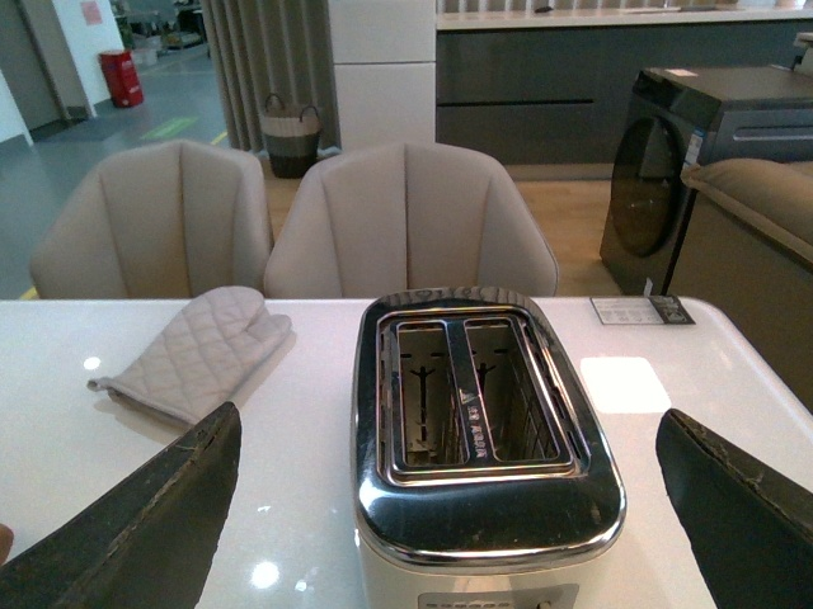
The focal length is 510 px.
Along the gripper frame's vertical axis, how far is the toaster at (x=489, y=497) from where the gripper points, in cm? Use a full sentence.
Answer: For the arm to point straight at the toaster at (x=489, y=497), its up/down shift in the tool frame is 14.9 cm down.
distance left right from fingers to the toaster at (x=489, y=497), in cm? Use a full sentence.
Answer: The side-to-side move that centers the gripper on the toaster at (x=489, y=497) is 3.6 cm right.
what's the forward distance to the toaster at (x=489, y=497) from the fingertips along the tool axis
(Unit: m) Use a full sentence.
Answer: To be level with the toaster at (x=489, y=497), the gripper must still advance 0.104 m.
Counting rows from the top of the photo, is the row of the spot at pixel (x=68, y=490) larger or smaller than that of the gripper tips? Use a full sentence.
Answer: The row number is larger for the spot at pixel (x=68, y=490).
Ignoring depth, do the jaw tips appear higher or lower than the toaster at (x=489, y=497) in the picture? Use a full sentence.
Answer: The jaw tips are higher in the picture.
